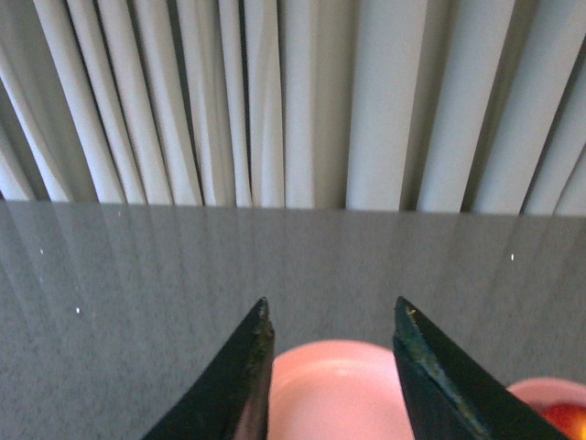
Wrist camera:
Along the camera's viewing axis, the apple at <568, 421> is 0.26 meters out.
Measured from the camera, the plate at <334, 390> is 0.34 meters away.
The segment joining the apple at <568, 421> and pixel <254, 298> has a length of 0.32 meters.
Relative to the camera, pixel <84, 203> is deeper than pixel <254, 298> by 0.21 meters.
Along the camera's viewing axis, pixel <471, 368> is 0.07 meters out.
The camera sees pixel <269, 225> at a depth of 0.61 meters.
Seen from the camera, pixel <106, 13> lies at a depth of 0.49 meters.
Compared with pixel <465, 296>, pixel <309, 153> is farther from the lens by 0.14 meters.
